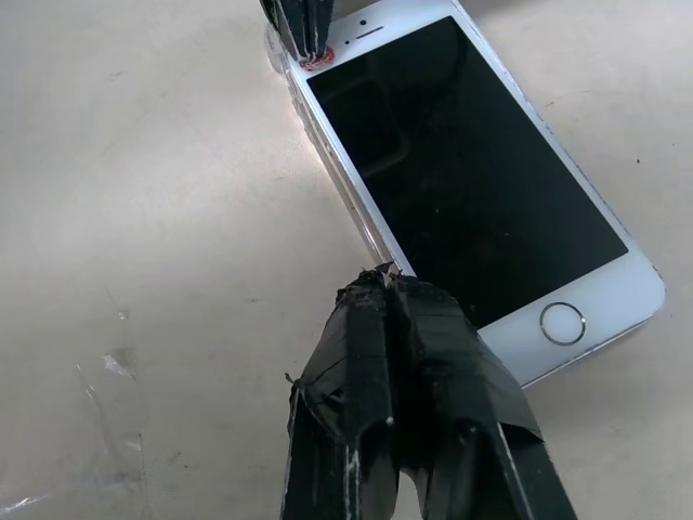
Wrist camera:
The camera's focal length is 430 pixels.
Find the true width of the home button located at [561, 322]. Somewhere near 11 mm.
